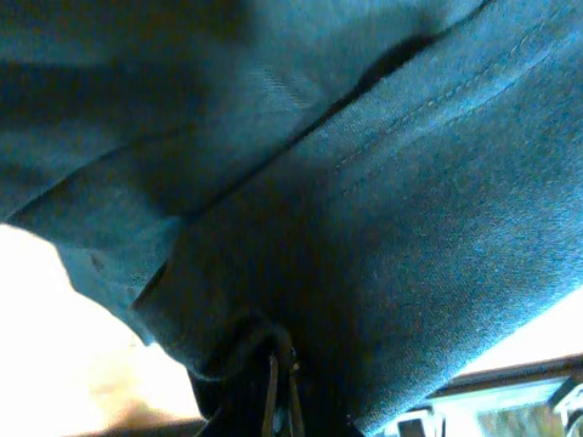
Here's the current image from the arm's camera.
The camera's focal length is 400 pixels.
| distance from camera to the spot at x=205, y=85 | 148 mm |
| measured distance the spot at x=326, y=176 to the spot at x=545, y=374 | 361 mm |
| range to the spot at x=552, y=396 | 390 mm |
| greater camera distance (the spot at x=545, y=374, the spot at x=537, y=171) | the spot at x=545, y=374 |
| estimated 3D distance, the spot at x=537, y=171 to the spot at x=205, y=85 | 129 mm |
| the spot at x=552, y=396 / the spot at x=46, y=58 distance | 487 mm |
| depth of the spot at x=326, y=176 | 154 mm |
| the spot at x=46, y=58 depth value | 136 mm |
